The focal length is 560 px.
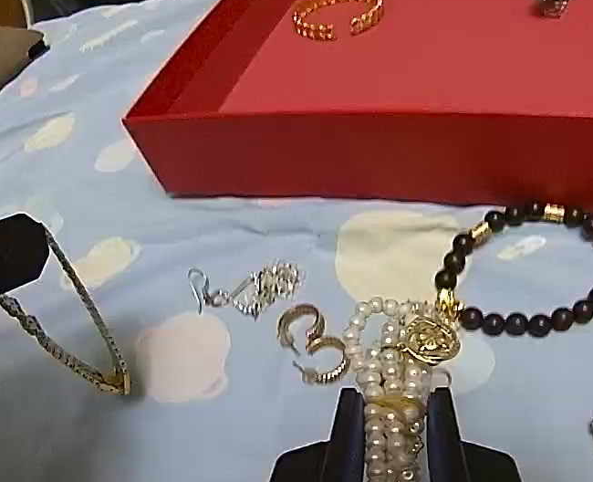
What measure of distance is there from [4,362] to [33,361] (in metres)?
0.02

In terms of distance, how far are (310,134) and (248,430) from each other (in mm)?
112

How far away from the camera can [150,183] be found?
0.30m

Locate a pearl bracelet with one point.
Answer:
(388,395)

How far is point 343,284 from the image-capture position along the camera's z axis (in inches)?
8.45

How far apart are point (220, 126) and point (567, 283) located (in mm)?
148

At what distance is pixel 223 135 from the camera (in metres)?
0.23

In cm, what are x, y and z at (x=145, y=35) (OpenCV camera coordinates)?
(-12.6, -16.3, 42.1)

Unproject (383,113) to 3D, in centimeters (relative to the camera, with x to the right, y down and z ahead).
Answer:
(3.0, -4.5, 19.4)

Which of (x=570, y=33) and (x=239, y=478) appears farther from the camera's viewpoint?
(x=570, y=33)

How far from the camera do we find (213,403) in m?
0.20

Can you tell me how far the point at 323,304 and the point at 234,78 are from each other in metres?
0.17

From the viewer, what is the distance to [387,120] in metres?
0.20

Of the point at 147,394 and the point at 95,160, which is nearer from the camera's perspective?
the point at 147,394

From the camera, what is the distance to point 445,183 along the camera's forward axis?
0.21 meters

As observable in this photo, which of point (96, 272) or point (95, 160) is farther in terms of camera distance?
point (95, 160)

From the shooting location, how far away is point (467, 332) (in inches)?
7.31

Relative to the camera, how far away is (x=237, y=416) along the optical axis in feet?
0.63

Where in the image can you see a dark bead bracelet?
(538, 266)
